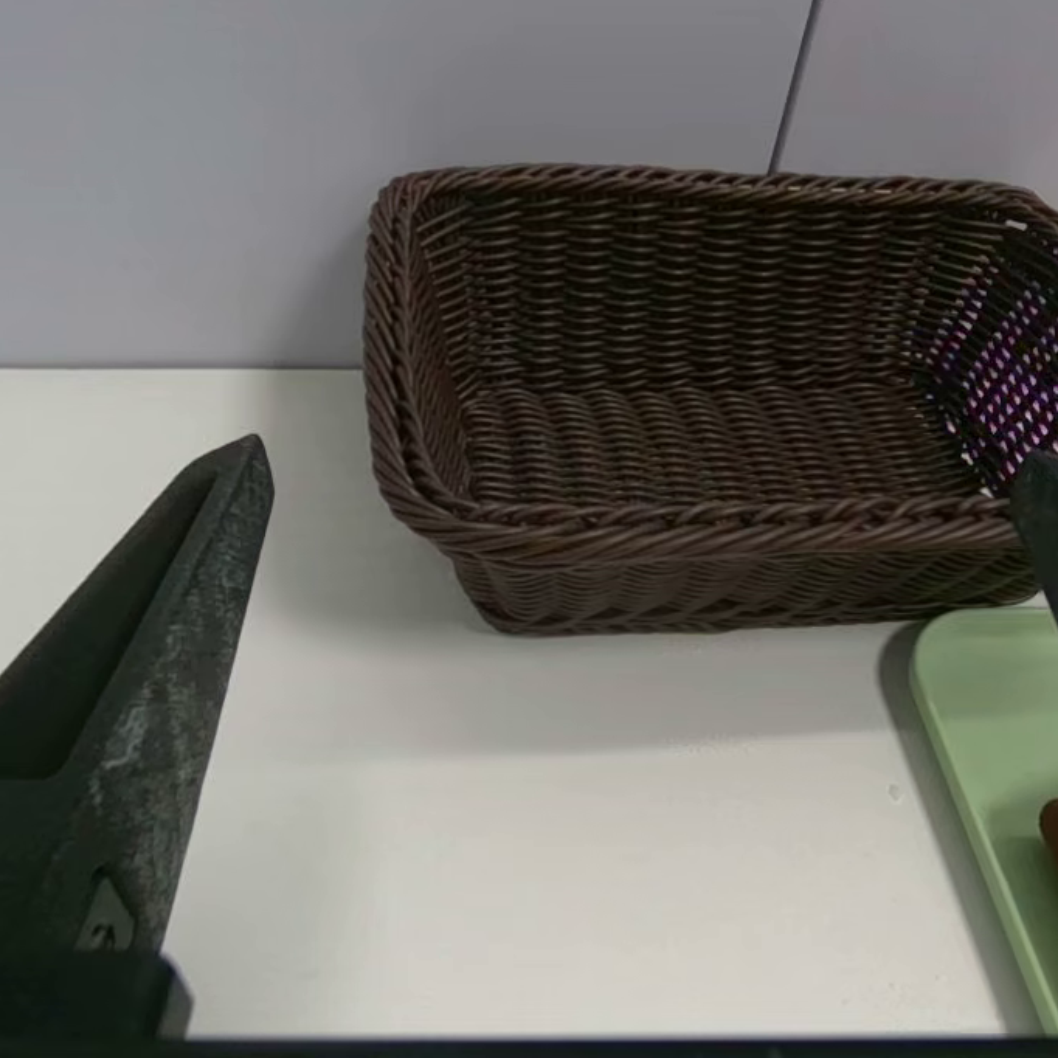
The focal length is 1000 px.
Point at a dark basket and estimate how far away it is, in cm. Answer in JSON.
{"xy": [781, 391], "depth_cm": 47.9}
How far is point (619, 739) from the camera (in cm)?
35.5
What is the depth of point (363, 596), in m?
0.388
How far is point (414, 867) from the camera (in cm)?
31.6
